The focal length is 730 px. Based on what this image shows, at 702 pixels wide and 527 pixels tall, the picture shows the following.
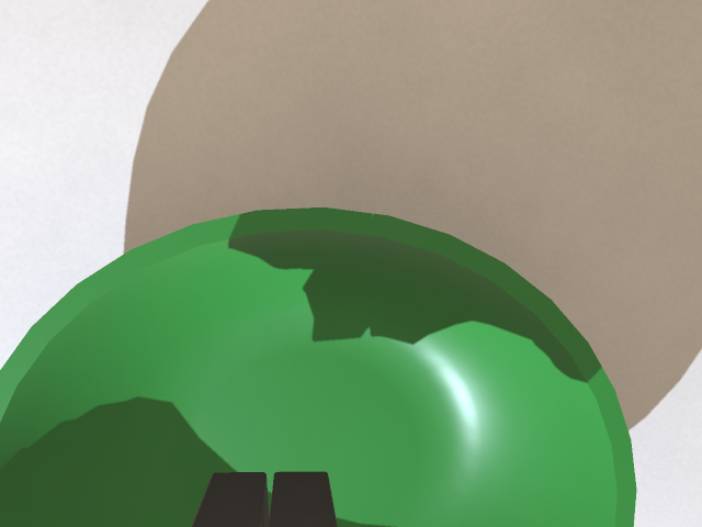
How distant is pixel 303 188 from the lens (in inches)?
4.82

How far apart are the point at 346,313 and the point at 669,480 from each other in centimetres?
7.4

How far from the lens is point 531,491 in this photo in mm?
126

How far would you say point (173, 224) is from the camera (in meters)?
0.123

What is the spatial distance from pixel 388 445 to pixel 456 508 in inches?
0.70

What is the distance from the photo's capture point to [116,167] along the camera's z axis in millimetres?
120

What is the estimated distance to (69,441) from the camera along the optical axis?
0.116 m

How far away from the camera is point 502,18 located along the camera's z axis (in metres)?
0.117

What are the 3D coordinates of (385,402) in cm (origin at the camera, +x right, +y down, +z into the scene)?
(0.6, 2.5, 13.0)

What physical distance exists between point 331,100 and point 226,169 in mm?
21

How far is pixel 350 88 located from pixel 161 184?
0.035 m

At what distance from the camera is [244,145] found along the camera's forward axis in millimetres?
120

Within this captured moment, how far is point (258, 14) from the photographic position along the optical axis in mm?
115

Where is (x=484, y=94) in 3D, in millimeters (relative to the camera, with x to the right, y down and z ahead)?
(22, -28, 121)

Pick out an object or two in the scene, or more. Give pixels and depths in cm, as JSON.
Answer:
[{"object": "bowl", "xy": [303, 384], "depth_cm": 12.8}]
